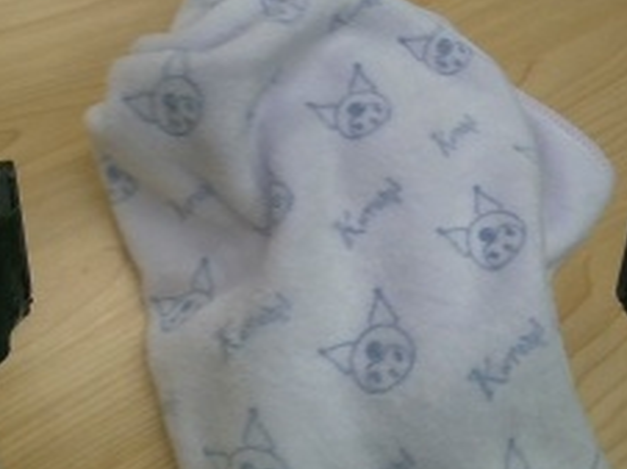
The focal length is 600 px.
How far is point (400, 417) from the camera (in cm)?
17.4
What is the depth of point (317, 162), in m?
0.194
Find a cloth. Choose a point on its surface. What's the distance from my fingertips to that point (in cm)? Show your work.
Where the fingertips would meet: pixel (312, 212), depth ≈ 11.4 cm
Cloth: pixel (367, 256), depth ≈ 18.7 cm
Forward = object depth - fingertip depth = 18.7 - 11.4 = 7.3 cm
Right of the fingertips ≈ 2.3 cm
Down from the fingertips ≈ 1.9 cm
Total distance = √(forward² + right² + down²) = √(7.3² + 2.3² + 1.9²) = 7.9 cm
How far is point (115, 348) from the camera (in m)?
0.216
